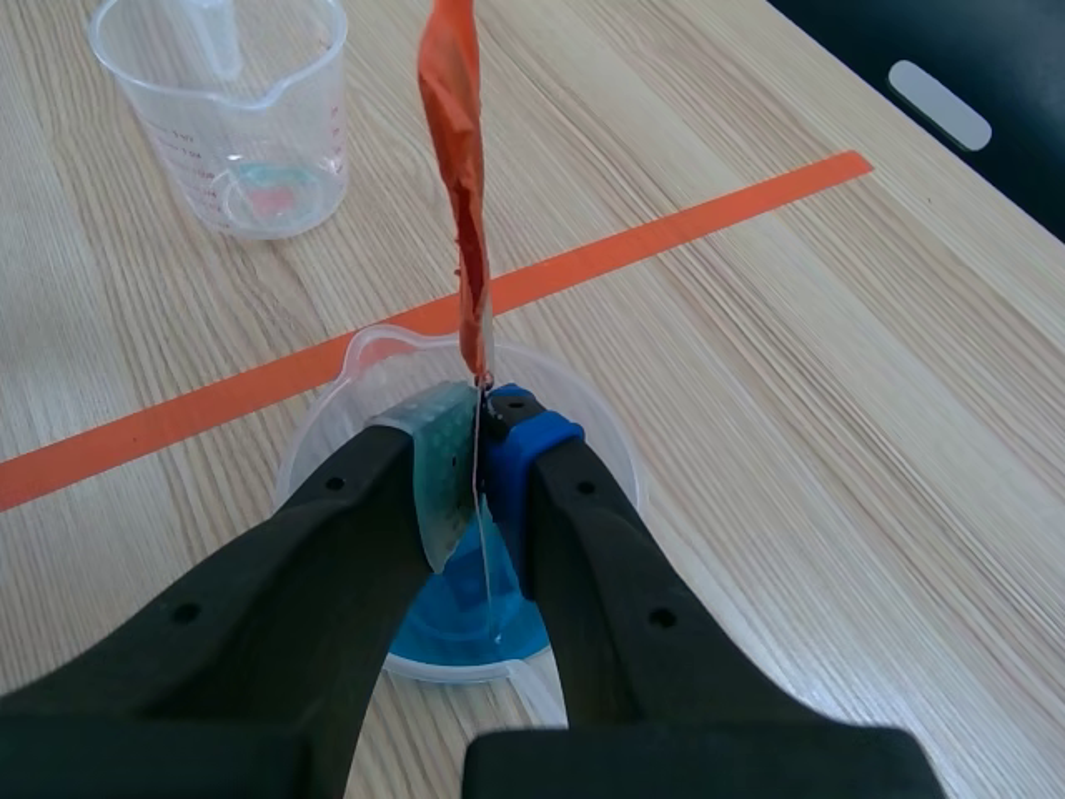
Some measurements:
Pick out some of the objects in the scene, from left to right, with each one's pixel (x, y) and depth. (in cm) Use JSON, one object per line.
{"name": "orange tape strip", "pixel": [102, 448], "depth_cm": 25.0}
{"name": "clear plastic measuring cup", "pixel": [240, 102], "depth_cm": 23.2}
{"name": "clear plastic measuring cup", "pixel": [450, 633], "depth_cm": 22.5}

